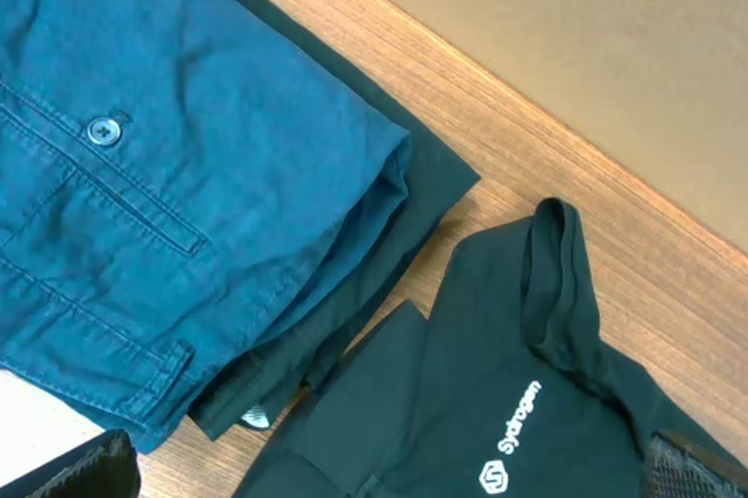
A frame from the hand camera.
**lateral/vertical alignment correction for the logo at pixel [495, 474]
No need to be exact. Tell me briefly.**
You'd go 76 mm to the right and 236 mm down.

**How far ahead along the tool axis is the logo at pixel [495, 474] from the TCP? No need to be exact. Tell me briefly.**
213 mm ahead.

